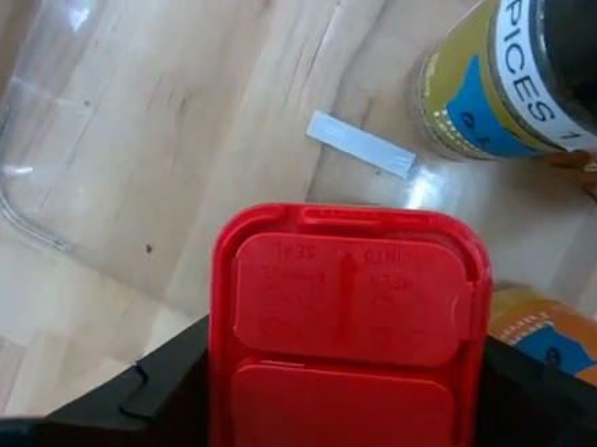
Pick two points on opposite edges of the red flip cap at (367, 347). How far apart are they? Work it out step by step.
Real span ≈ 4.6 cm
Edge pixels: (208, 345), (483, 349)
Apparent span = √((483 − 208)² + (349 − 345)²) = 275 px
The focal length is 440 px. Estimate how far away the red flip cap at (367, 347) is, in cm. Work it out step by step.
Depth = focal length × real span / apparent span = 440 × 4.6 / 275 = 7.4 cm
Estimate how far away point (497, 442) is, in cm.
7.2
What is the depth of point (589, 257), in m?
0.16
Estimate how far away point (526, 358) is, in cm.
7.8
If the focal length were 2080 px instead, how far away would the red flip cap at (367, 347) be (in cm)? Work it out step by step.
Depth = focal length × real span / apparent span = 2080 × 4.6 / 275 = 34.8 cm
